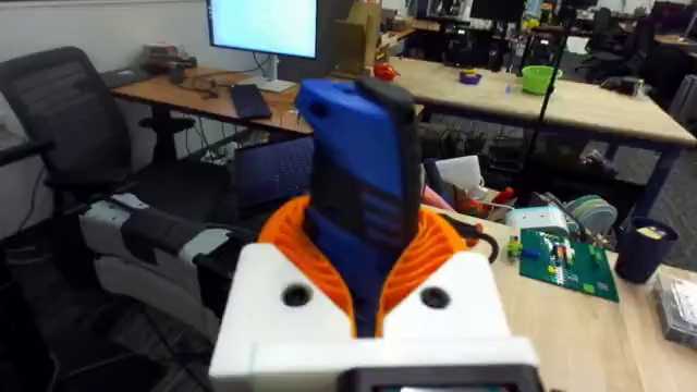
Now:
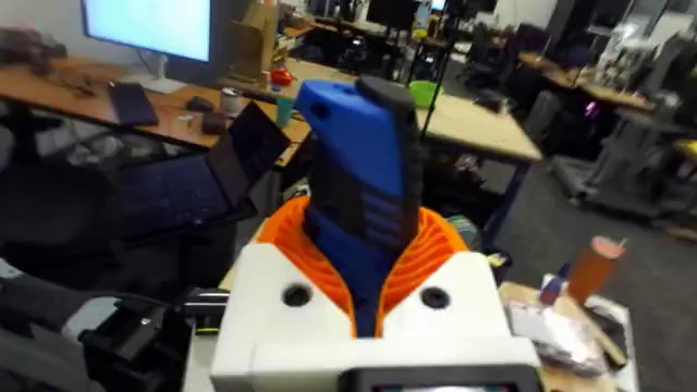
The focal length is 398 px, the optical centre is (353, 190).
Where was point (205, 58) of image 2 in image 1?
[311, 54]
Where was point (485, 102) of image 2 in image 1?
[614, 86]
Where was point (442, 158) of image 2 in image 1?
[563, 150]
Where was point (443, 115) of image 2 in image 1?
[564, 100]
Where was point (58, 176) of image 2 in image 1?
[188, 171]
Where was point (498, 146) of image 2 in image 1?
[634, 129]
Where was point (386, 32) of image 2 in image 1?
[491, 27]
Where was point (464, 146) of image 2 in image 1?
[591, 130]
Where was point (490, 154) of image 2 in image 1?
[625, 137]
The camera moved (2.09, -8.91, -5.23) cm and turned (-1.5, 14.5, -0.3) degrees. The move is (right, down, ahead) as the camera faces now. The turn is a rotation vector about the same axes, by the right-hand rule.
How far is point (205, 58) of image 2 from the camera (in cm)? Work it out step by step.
Match in image 1: (311, 54)
Lens distortion: small
Corrected for the turn = (311, 54) rotated by (1.5, -14.5, 0.3) degrees = (204, 33)
Shift in y = 33 − 58 = -25 px
Pixels from centre = 33 − 190 = -157 px
Depth = (focal length × move down − pixels from centre × move ahead) / shift = (398 × (-8.91) − (-157) × (-5.23)) / (-25) = (-3546.18 − 821.11) / (-25) = -4367.29 / (-25) = 174.7 cm
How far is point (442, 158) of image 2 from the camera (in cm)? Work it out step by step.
Match in image 1: (563, 150)
Lens distortion: small
Corrected for the turn = (563, 150) rotated by (1.5, -14.5, 0.3) degrees = (448, 144)
Shift in y = 144 − 158 = -14 px
Pixels from centre = 144 − 190 = -46 px
Depth = (focal length × move down − pixels from centre × move ahead) / shift = (398 × (-8.91) − (-46) × (-5.23)) / (-14) = (-3546.18 − 240.58) / (-14) = -3786.76 / (-14) = 270.5 cm
